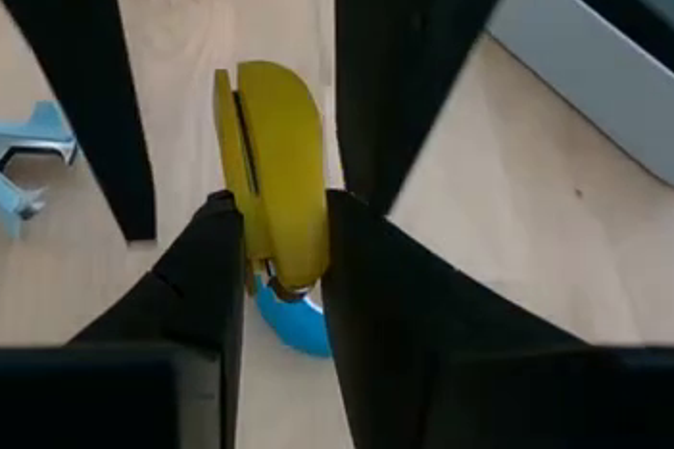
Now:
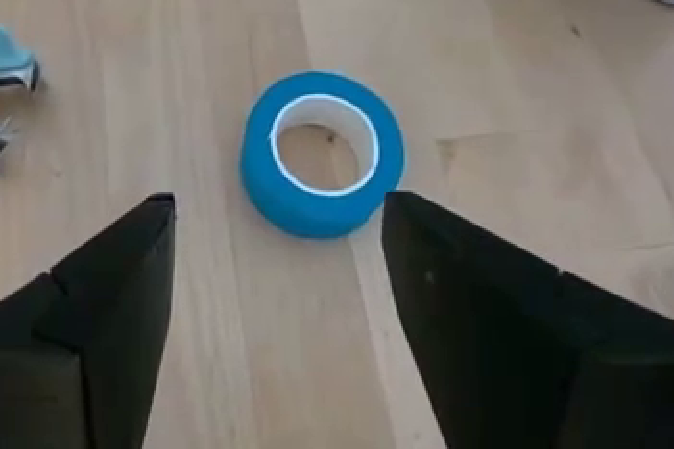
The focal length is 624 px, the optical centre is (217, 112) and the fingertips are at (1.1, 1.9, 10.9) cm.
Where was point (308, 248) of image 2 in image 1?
[307, 363]
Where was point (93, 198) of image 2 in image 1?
[108, 275]
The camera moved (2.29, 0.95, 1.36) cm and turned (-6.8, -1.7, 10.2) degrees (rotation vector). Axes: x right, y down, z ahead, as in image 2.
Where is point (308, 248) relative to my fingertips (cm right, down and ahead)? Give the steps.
Same point in image 1: (307, 363)
Lens distortion: small
With the camera's turn undone = (307, 363) rotated by (6.8, 1.7, -10.2) degrees = (357, 261)
Parallax in x = 357 − 308 = 49 px
Pixels from centre = 357 − 217 = 140 px
Depth = (focal length × move right − pixels from centre × move ahead) / parallax = (624 × 2.29 − 140 × 1.36) / 49 = (1428.96 − 190.4) / 49 = 1238.56 / 49 = 25.3 cm
Right of the camera = (x − centre x) × depth / focal length = (308 − 217) × 25.3 / 624 = 3.7 cm
Down from the camera = (y − centre y) × depth / focal length = (248 − 112) × 25.3 / 624 = 5.5 cm
Offset = (right, down, depth) − fingertips = (3.7, 5.5, 25.3) − (1.1, 1.9, 10.9) = (2.6, 3.6, 14.4) cm
Between the fingers? no
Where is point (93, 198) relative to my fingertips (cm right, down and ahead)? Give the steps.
Same point in image 1: (108, 275)
Lens distortion: small
With the camera's turn undone = (108, 275) rotated by (6.8, 1.7, -10.2) degrees = (153, 212)
Parallax in x = 153 − 93 = 60 px
Pixels from centre = 153 − 217 = -64 px
Depth = (focal length × move right − pixels from centre × move ahead) / parallax = (624 × 2.29 − (-64) × 1.36) / 60 = (1428.96 − (-87.04)) / 60 = 1516 / 60 = 25.3 cm
Right of the camera = (x − centre x) × depth / focal length = (93 − 217) × 25.3 / 624 = -5.0 cm
Down from the camera = (y − centre y) × depth / focal length = (198 − 112) × 25.3 / 624 = 3.5 cm
Offset = (right, down, depth) − fingertips = (-5.0, 3.5, 25.3) − (1.1, 1.9, 10.9) = (-6.1, 1.6, 14.4) cm
Between the fingers? no
